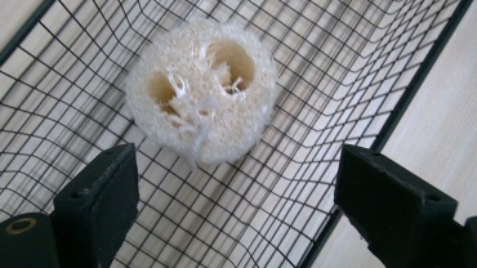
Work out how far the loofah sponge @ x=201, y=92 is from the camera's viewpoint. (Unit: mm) I'd say 110 mm.
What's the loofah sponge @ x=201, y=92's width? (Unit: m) Something like 0.058 m.
